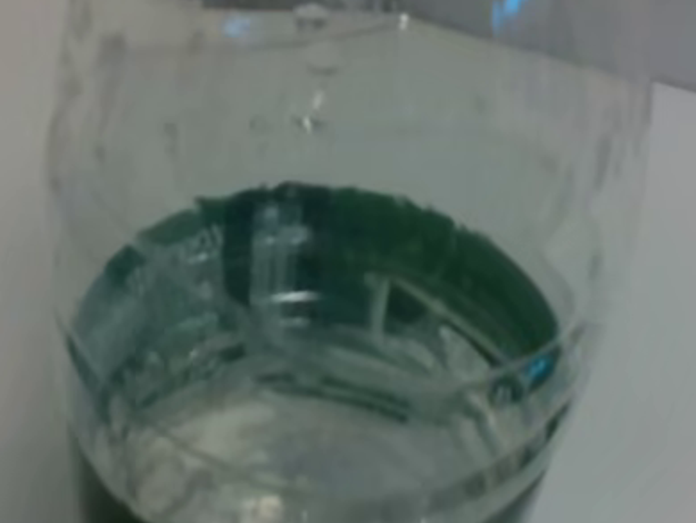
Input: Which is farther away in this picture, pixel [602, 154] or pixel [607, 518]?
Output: Looks like pixel [602, 154].
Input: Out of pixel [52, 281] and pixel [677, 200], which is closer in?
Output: Pixel [52, 281], it seems.
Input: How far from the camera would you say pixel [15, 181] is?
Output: 25.0 cm, roughly.
